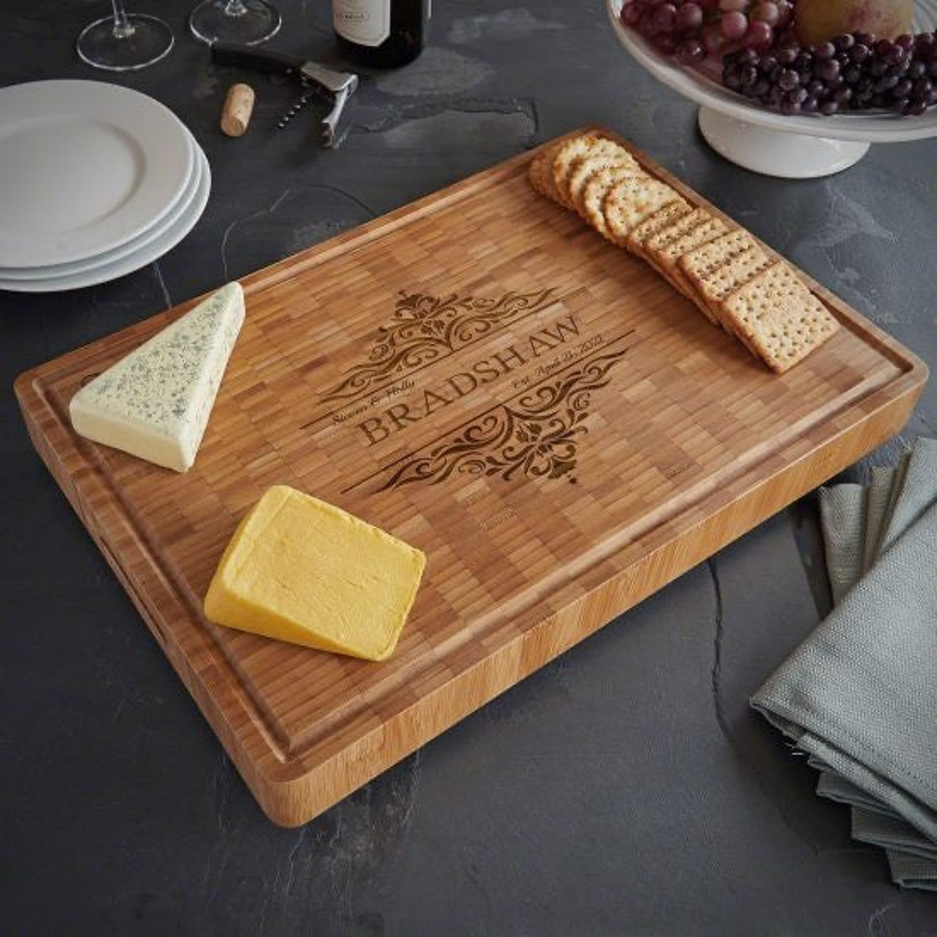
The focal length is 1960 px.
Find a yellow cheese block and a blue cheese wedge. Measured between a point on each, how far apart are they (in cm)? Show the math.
Yellow cheese block: pixel (316, 578), depth ≈ 104.1 cm
Blue cheese wedge: pixel (164, 385), depth ≈ 112.4 cm
Gap in the image plane ≈ 14.1 cm
Depth gap = 112.4 - 104.1 = 8.3 cm
Straight-line distance = sqrt(gap in the image plane^2 + depth gap^2) = sqrt(14.1^2 + 8.3^2) = 16.4 cm
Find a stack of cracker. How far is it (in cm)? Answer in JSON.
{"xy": [687, 247], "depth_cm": 123.1}
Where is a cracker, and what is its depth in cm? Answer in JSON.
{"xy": [779, 317], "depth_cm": 119.9}
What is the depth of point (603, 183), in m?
1.268
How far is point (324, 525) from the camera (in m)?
1.061
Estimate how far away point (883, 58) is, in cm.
122.4
